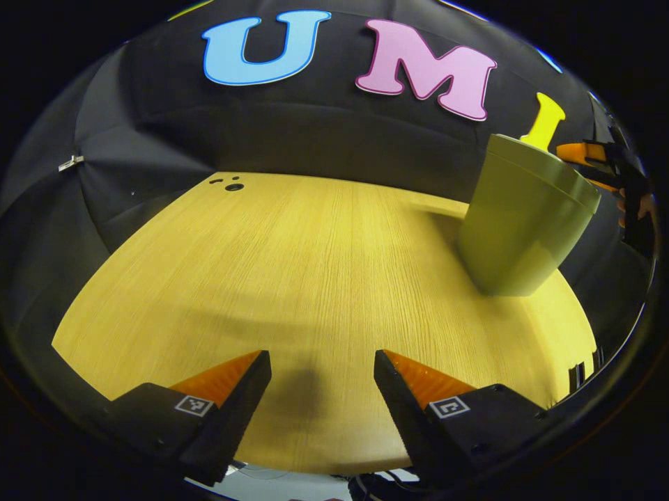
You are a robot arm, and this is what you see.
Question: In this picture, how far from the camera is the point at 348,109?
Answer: The point at 348,109 lies at roughly 17.5 inches from the camera.

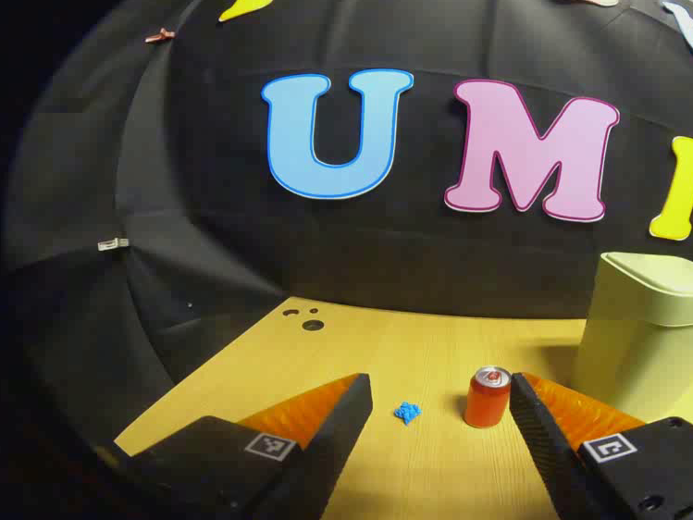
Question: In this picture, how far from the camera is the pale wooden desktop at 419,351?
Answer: The pale wooden desktop at 419,351 lies at roughly 22.1 inches from the camera.

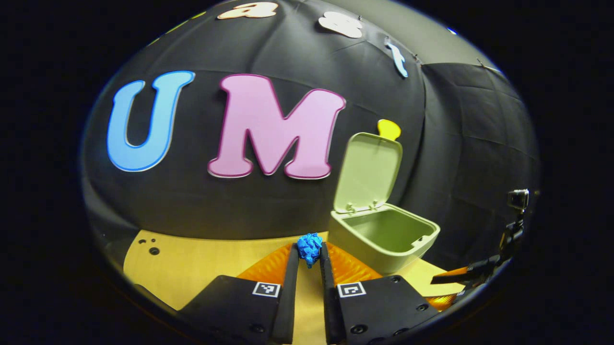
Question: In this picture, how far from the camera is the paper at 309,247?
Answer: The paper at 309,247 lies at roughly 5.2 inches from the camera.

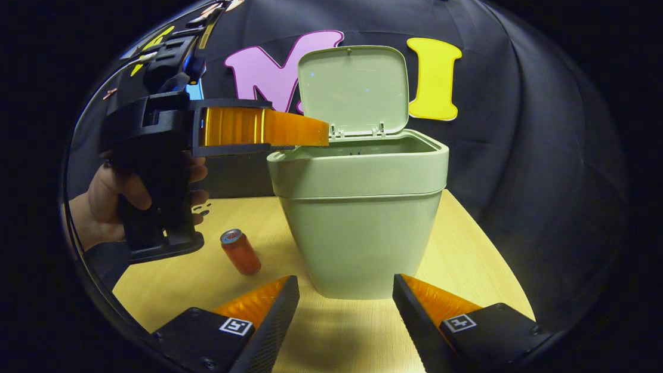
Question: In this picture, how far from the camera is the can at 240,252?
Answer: The can at 240,252 lies at roughly 8.1 inches from the camera.

